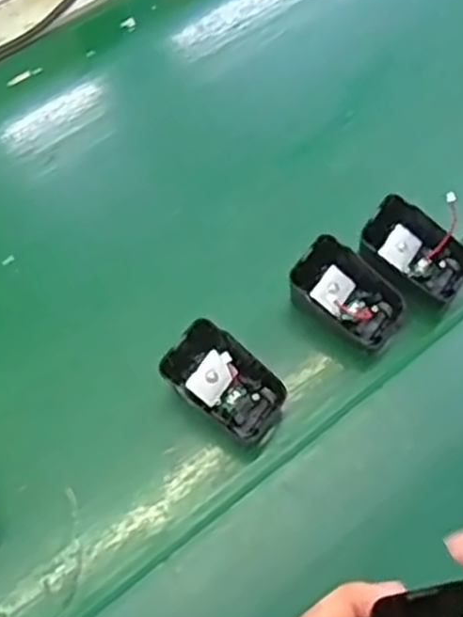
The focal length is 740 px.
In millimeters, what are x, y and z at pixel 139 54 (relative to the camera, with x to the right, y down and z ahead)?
(-76, -211, 593)

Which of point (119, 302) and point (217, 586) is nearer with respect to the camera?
point (217, 586)

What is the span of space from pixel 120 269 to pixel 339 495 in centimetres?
23.5

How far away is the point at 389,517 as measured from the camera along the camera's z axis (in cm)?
42.1

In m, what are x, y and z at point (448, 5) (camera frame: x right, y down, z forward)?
(0.188, -0.263, 0.621)

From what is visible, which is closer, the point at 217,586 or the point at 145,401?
the point at 217,586

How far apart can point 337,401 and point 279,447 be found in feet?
0.147

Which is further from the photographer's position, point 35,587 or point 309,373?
point 309,373

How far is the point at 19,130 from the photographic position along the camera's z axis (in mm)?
566

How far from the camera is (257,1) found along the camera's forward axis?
0.612 metres

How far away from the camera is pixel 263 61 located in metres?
0.583

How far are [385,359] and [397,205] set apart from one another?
0.097 m

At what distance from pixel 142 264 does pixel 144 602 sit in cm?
24.5

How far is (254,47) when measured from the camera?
0.586 m

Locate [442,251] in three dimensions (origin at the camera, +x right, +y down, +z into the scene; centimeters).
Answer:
(13.4, -3.7, 47.4)

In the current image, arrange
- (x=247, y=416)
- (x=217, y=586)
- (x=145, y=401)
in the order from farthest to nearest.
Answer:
(x=145, y=401), (x=247, y=416), (x=217, y=586)

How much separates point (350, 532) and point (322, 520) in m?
0.016

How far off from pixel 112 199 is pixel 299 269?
182 mm

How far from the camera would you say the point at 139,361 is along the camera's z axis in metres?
0.550

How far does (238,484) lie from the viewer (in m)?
0.432

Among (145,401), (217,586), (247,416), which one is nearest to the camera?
(217,586)

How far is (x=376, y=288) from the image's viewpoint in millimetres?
467

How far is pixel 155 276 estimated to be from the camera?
1.848 ft
